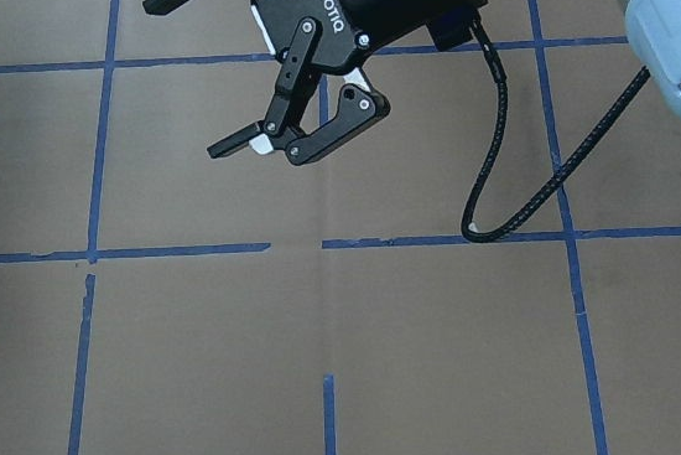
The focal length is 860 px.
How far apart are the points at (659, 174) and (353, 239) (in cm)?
32.7
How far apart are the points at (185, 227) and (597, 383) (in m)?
0.435
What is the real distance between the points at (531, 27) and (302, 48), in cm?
60.4
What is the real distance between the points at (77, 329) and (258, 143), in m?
0.443
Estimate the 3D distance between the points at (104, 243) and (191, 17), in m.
0.300
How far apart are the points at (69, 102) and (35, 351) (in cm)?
29.5
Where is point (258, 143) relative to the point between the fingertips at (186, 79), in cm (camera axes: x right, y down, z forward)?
4.3, 4.0, -1.9
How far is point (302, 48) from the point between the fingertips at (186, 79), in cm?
8.5
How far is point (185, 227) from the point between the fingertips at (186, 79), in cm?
40.1
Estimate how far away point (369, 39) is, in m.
0.450
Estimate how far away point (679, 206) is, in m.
0.878
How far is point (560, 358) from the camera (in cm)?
82.4
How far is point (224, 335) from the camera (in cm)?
85.0
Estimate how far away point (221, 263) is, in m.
0.880
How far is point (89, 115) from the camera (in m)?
0.962
